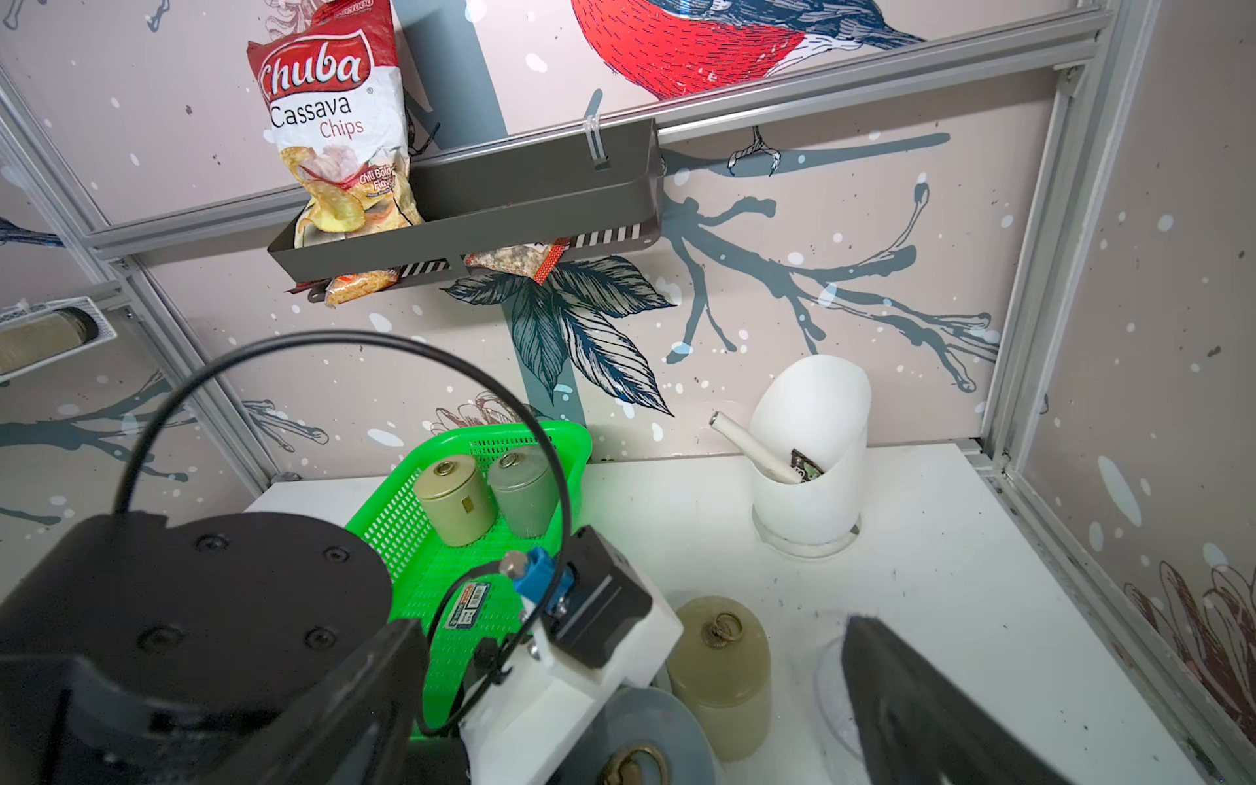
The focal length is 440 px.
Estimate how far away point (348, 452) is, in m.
0.80
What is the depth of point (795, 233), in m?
0.55
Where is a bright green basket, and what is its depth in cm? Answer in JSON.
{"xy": [390, 521], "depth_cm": 54.8}
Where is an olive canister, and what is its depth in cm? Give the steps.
Location: (721, 658)
Edge pixels: (670, 678), (769, 678)
Apparent span = 769 - 670 = 99 px
Actual span ≈ 7.0 cm
Distance = focal length × actual span / apparent span = 440 × 7.0 / 99 = 31.1 cm
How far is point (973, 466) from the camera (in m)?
0.56
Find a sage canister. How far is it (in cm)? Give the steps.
Location: (521, 478)
Edge pixels: (499, 505), (555, 480)
Apparent span = √((555 - 499)² + (505 - 480)²) = 61 px
Actual span ≈ 7.3 cm
Distance = focal length × actual span / apparent span = 440 × 7.3 / 61 = 52.7 cm
